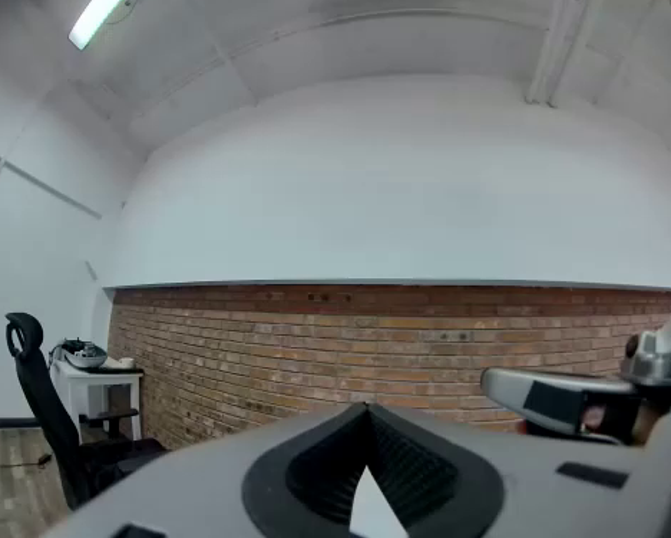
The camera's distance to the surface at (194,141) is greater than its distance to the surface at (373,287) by 85.9 cm.
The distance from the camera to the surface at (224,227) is 128.4 cm.
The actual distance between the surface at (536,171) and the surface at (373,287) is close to 111.4 cm.
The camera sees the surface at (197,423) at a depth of 107.1 cm.
